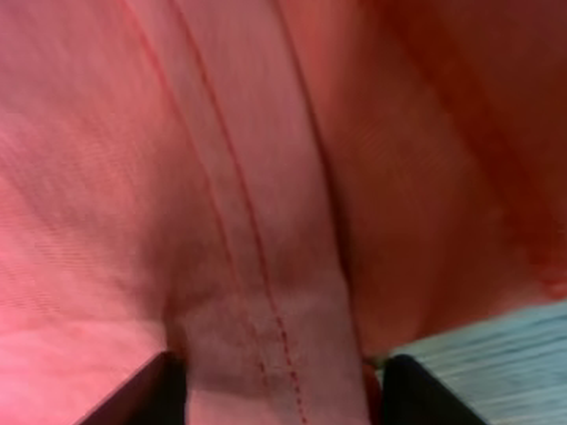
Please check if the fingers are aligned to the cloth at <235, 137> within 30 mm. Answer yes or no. No.
